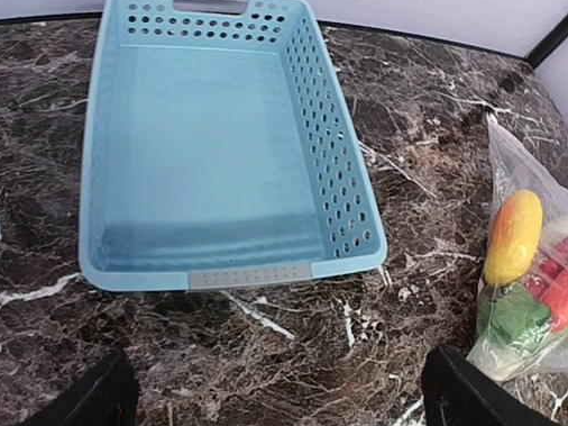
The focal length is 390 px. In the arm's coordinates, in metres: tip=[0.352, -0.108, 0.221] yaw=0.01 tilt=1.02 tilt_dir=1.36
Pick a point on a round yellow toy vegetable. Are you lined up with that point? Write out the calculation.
Round yellow toy vegetable: pixel (520, 217)
Where the gripper would land if lowered vertically: (189, 379)
Offset right in the image ≈ 0.319 m
Offset up in the image ≈ 0.138 m
Image right, in the arm's axes = (cos(yaw), sin(yaw)) = (cos(0.01), sin(0.01)) = (1.000, 0.010)
Image up, in the arm's axes = (-sin(yaw), cos(yaw)) = (-0.010, 1.000)
Move = offset right × image right + offset up × image up = 0.319 × (1.000, 0.010) + 0.138 × (-0.010, 1.000) = (0.318, 0.141) m
Goal = tip + move = (0.352, -0.108) + (0.318, 0.141) = (0.670, 0.033) m
Length of the move = √(0.318² + 0.141²) = 0.348 m
Lined up (within 0.02 m)? 0.348 ≥ 0.02, so no
